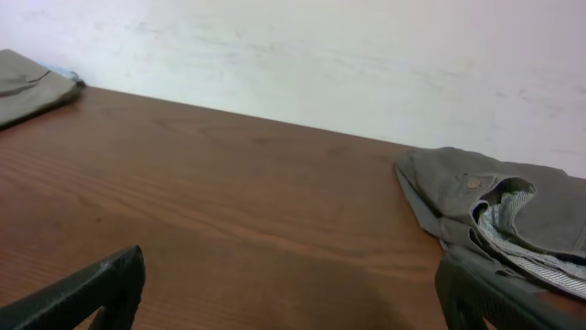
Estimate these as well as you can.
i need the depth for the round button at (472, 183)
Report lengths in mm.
Roughly 348 millimetres from the viewpoint.
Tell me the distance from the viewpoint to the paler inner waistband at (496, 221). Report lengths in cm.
35.4 centimetres or so.
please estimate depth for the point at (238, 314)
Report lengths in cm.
Roughly 25.7 centimetres.
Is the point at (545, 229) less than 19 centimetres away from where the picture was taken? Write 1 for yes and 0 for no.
0
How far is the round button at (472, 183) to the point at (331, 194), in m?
Best guess: 0.175 metres.
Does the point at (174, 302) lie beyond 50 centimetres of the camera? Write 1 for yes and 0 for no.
0
